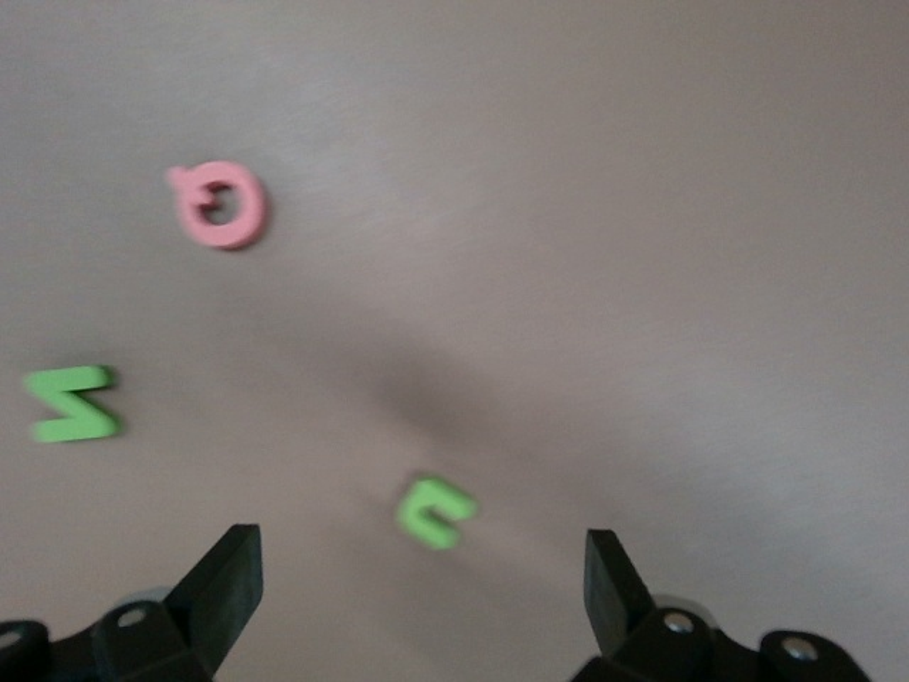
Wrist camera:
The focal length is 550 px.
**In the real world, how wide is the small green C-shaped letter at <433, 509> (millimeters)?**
I'd put it at 24 millimeters.

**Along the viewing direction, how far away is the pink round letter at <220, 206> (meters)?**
Approximately 0.222 meters.

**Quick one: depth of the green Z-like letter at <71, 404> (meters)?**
It's about 0.224 meters away.

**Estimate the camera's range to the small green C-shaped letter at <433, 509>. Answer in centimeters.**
The camera is 22.9 centimeters from the small green C-shaped letter at <433, 509>.

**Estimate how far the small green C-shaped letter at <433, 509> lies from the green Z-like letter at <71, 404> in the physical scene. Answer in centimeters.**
They're about 15.5 centimeters apart.

